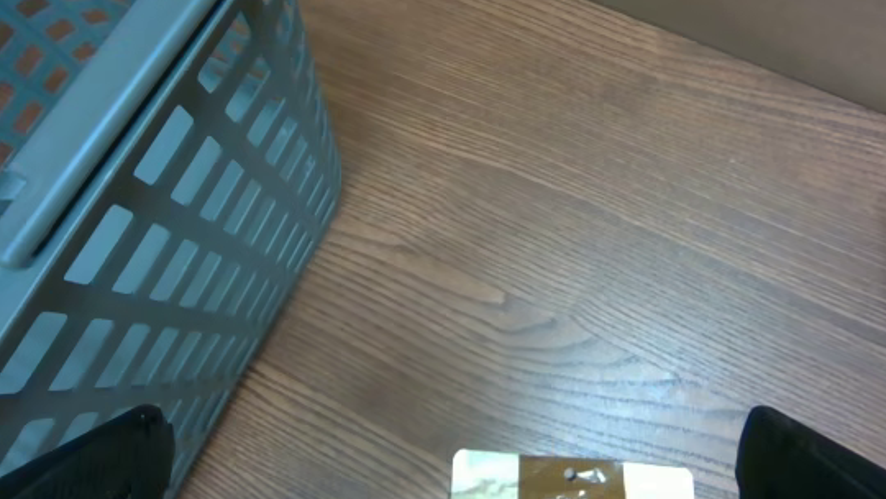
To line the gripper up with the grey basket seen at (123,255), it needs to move 10.1 centimeters left.
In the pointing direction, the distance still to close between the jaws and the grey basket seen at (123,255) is 7.7 centimeters.
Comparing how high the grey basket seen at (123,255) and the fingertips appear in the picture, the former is higher.
